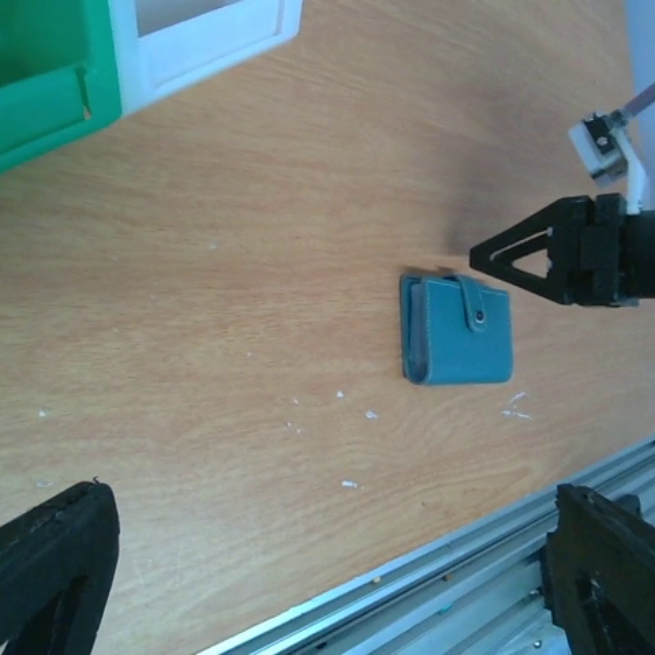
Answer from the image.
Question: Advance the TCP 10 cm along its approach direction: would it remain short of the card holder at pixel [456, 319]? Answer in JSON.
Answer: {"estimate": true}

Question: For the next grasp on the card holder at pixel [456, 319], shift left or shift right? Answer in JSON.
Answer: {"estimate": "right"}

